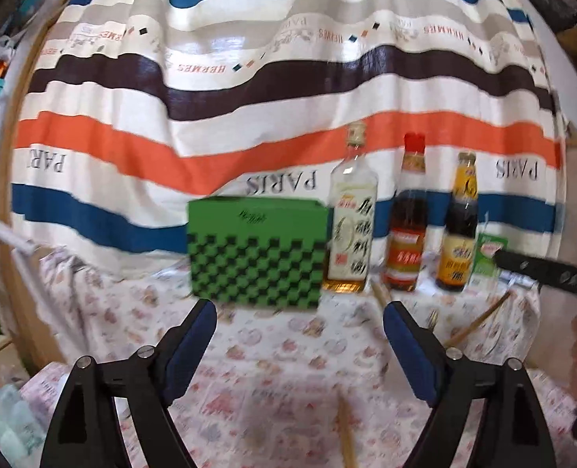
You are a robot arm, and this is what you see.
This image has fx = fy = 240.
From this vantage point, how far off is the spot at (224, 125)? about 0.322m
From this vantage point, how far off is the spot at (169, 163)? about 0.325m
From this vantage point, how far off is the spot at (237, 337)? about 0.336m
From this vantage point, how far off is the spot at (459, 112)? about 0.302m
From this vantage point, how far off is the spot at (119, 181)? about 0.299m
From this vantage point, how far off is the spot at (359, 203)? about 0.327m
